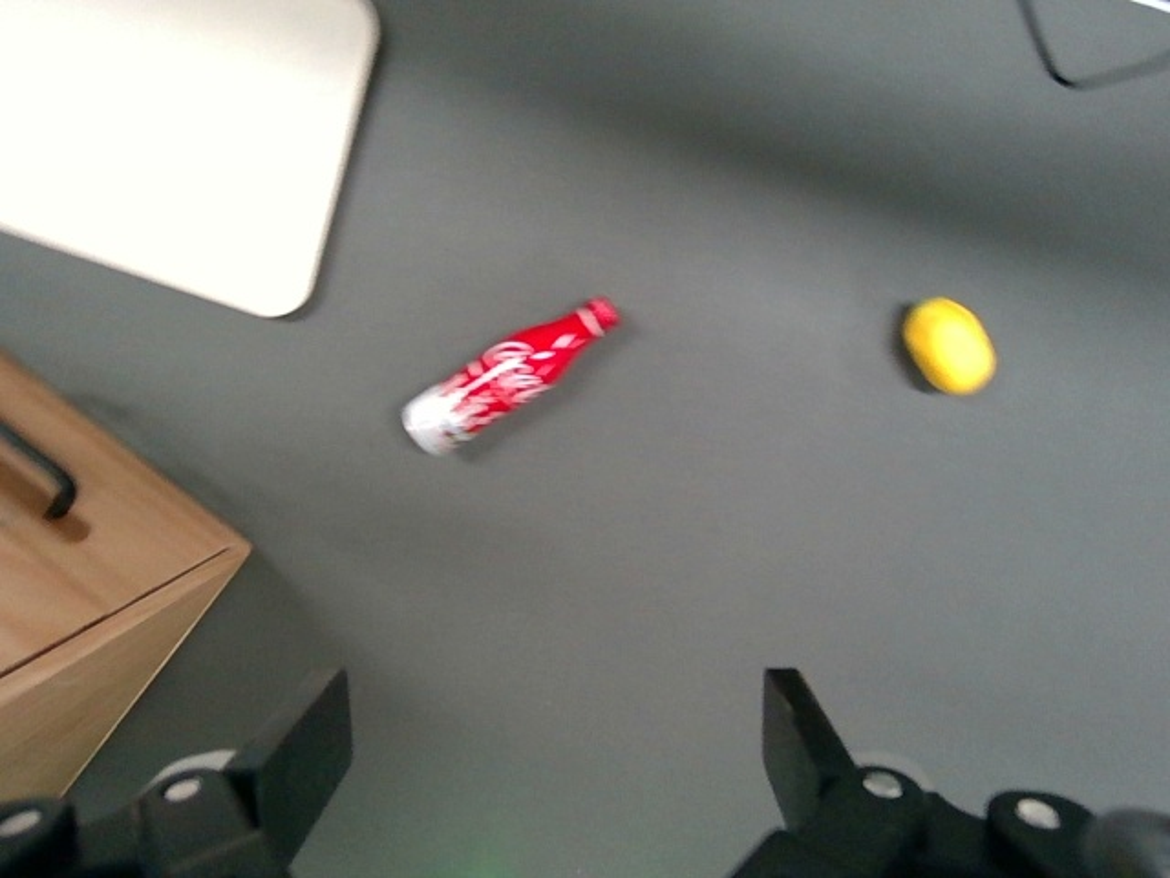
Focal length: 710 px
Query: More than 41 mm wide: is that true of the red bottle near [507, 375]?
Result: Yep
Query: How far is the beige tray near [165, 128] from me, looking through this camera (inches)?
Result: 22.6
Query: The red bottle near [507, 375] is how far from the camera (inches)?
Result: 22.0
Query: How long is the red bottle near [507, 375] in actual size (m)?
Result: 0.194
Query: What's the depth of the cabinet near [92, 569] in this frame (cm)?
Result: 49.4
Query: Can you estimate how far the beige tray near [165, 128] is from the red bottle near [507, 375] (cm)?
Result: 35.1
